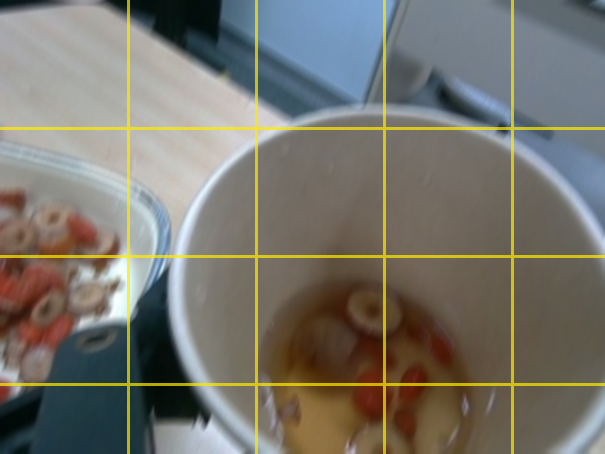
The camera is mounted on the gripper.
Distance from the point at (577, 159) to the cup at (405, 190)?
Roughly 2138 millimeters
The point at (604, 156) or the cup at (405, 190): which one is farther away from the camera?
The point at (604, 156)
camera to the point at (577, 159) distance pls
Roughly 1816 millimeters
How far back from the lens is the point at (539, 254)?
Roughly 84 millimeters
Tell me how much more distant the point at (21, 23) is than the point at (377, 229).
Roughly 377 millimeters
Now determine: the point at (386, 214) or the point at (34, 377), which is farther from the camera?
The point at (34, 377)
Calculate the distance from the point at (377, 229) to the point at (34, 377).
Roughly 130 millimeters
